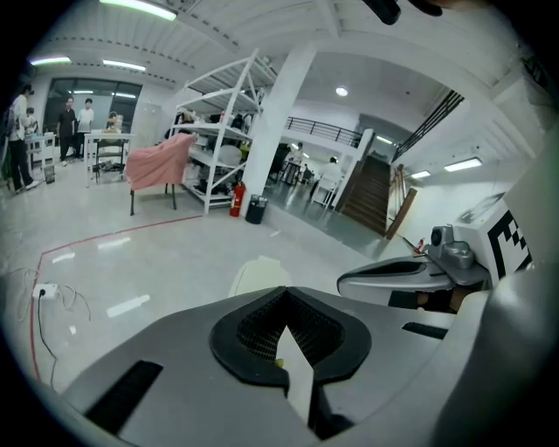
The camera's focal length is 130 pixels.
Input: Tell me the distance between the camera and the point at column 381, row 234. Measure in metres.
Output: 2.52 m.
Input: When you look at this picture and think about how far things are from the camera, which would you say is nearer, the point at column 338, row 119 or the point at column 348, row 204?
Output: The point at column 348, row 204, it seems.
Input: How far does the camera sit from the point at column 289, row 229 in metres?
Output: It's 1.60 m away.
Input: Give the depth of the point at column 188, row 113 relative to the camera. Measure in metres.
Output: It's about 3.18 m away.
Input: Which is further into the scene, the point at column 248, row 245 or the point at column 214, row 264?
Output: My answer is the point at column 248, row 245.
